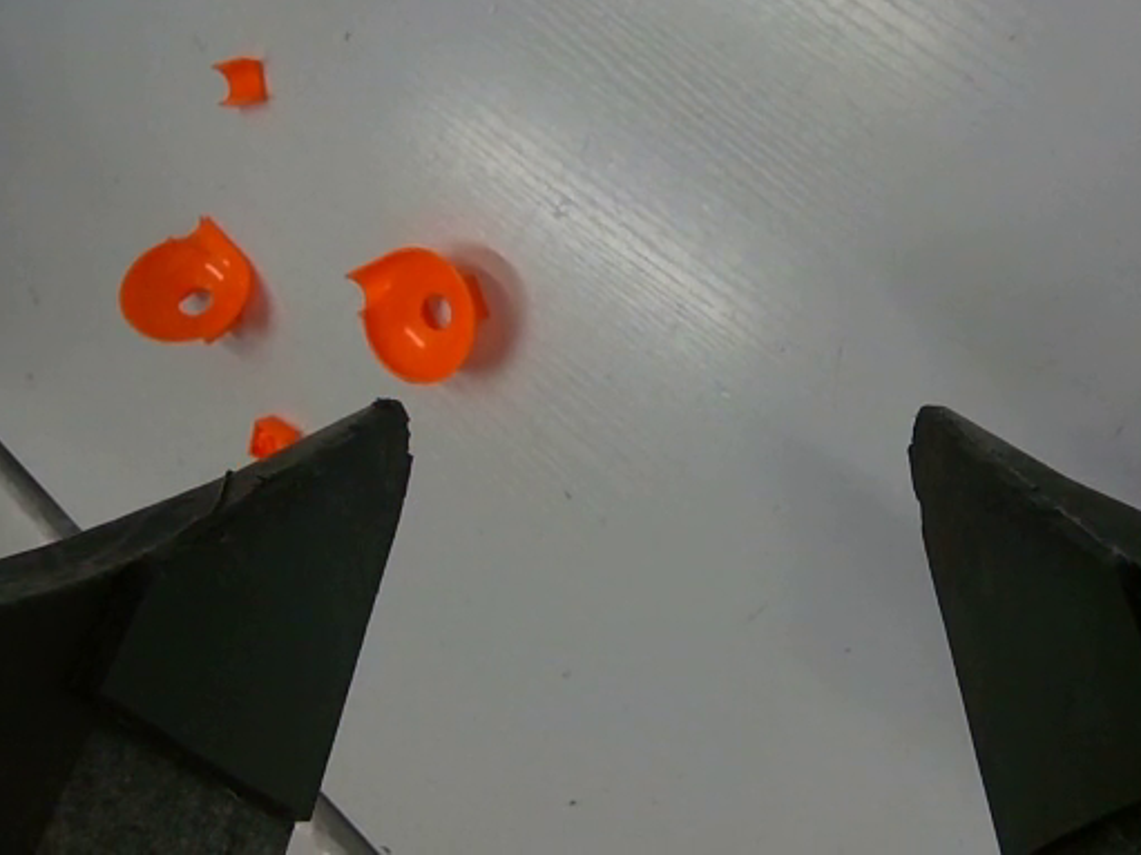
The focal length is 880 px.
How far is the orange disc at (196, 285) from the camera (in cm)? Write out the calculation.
Real size ~ 4.7 cm
Edges: (134, 327), (241, 255)
Size in pixels = sqrt((241 - 134)**2 + (327 - 255)**2) = 129 px
Depth = focal length * real size / size in pixels = 880 * 4.7 / 129 = 32.1 cm
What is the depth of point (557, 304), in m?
0.300
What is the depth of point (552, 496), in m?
0.310
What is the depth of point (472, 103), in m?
0.302
